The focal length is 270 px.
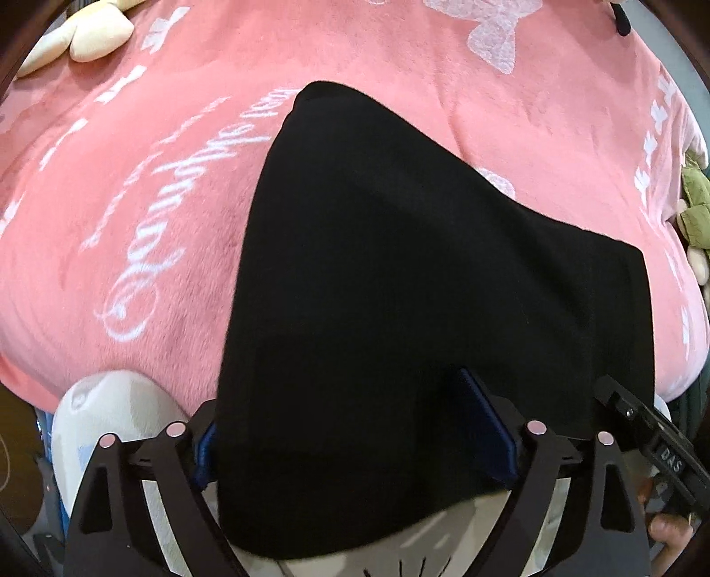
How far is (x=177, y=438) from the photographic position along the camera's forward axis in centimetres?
6.3

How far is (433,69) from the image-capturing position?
32.8cm

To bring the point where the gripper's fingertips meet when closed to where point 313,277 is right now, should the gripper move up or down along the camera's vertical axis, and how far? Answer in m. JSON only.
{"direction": "up", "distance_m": 0.043}

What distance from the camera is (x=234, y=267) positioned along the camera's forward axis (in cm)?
14.2

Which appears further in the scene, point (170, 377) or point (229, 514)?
point (170, 377)

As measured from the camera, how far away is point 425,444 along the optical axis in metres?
0.099

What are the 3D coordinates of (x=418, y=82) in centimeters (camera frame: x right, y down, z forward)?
(10.1, -35.0, 33.2)

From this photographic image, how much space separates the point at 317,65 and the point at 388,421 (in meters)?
0.444

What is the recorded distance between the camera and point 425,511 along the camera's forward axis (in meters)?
0.088

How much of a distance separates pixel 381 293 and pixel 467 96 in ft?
1.480

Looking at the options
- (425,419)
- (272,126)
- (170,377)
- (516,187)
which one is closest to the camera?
(425,419)

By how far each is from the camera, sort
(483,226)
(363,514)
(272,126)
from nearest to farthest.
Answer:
1. (363,514)
2. (483,226)
3. (272,126)

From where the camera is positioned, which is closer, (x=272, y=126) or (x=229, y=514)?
(x=229, y=514)

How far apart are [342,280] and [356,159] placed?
73 millimetres

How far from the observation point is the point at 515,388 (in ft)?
0.397

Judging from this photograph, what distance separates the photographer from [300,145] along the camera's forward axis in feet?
0.438

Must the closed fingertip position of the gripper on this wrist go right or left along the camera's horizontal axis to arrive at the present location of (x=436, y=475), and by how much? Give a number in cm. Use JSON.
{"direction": "right", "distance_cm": 3.4}

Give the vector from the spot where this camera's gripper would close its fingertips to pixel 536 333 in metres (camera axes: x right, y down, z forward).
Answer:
(0.107, -0.014, 0.006)

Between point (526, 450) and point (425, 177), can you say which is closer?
point (526, 450)

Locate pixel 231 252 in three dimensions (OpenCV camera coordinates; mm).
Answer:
(-71, -27, 144)

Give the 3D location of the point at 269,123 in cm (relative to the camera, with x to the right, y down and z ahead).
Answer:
(-7.7, -15.7, 20.0)

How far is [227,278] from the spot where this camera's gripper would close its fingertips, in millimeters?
85

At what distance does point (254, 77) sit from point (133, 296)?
31.2 centimetres

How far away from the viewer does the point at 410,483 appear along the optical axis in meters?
0.091

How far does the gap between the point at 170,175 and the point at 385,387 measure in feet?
0.679

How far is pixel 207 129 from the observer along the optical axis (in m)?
0.185

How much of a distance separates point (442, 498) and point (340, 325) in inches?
3.51
